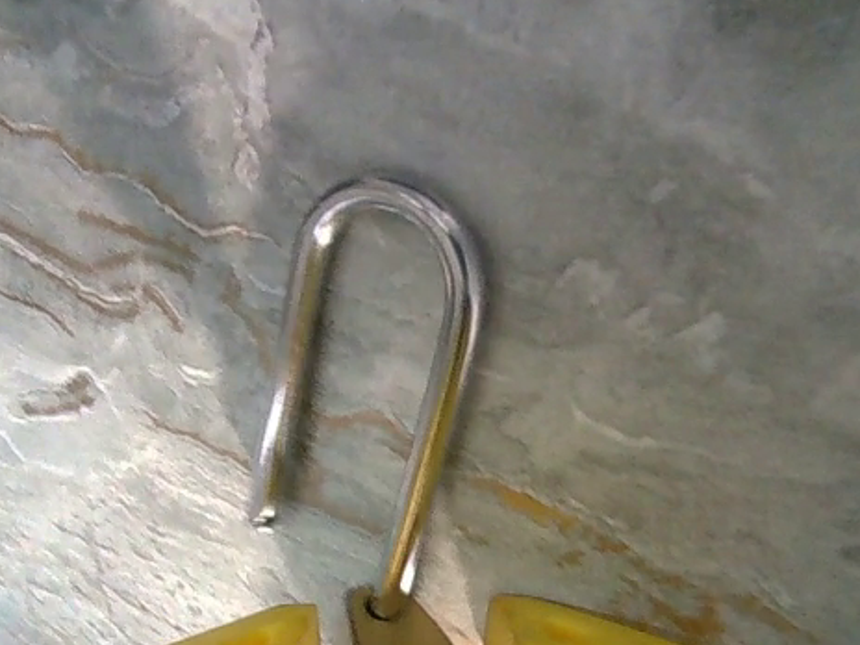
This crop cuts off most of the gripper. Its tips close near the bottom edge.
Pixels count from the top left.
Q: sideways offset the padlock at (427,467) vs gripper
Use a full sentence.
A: The left/right gap between the gripper fingers and the padlock at (427,467) measures 0.2 cm to the right.
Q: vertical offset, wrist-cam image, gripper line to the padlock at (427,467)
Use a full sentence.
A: To line the gripper up with the padlock at (427,467) in its own frame, it must move 2.2 cm up.
